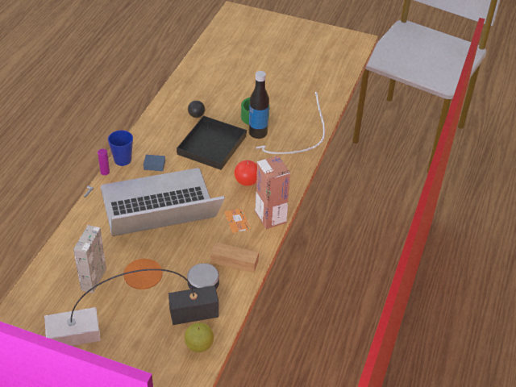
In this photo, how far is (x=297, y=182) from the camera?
2514 mm

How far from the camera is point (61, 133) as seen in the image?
393.2 cm

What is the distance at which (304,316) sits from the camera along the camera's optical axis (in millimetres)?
3224

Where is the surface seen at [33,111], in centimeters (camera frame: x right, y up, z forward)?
(-108.1, 39.4, 403.8)

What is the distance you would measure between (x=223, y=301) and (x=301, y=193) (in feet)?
1.518

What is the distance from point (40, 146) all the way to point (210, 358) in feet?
6.892

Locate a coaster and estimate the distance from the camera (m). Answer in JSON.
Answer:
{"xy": [143, 276], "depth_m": 2.233}

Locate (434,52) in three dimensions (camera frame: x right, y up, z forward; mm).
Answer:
(778, 625, 3702)

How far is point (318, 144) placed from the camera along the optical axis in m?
2.631

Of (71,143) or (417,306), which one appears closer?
(417,306)

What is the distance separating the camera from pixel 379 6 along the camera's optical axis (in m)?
4.801

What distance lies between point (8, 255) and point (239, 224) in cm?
139.8

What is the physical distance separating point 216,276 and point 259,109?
23.92 inches

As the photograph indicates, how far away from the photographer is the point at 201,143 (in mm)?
2622

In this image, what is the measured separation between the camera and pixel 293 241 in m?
3.497

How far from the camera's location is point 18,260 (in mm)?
3378

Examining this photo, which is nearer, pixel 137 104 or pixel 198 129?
pixel 198 129

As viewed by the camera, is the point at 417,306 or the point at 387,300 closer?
the point at 387,300
